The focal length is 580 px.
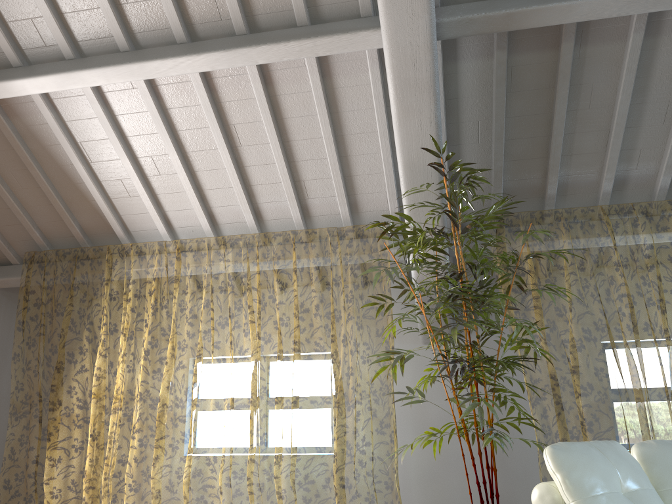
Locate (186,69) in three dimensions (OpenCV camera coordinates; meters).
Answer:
(-1.01, -1.23, 3.94)

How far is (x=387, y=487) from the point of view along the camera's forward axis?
36.1 ft

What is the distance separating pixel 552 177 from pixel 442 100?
3.81 ft

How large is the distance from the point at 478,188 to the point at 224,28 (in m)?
2.34

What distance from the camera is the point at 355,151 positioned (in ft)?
15.2

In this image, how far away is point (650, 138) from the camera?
4.37 metres

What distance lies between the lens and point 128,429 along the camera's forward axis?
1366 cm

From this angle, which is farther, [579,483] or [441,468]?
[441,468]

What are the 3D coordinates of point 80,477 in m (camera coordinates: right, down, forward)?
(-5.87, 5.17, 13.36)

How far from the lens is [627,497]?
6.98 feet

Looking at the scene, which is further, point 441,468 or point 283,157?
point 441,468

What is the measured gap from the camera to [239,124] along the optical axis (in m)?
4.54

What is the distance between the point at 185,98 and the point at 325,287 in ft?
28.7

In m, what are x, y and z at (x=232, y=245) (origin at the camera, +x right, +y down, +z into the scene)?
(-2.44, -0.15, 13.72)

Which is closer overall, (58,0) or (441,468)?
(58,0)

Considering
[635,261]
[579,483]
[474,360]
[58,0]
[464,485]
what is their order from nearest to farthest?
[579,483]
[474,360]
[58,0]
[464,485]
[635,261]

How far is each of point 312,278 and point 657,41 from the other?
8.71 meters

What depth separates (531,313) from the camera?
1044 cm

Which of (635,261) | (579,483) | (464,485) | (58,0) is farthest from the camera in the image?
(635,261)

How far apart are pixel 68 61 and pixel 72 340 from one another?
12.2 m

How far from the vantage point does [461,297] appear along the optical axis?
3.45 m

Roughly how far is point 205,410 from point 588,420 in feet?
26.5

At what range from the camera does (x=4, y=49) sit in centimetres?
414
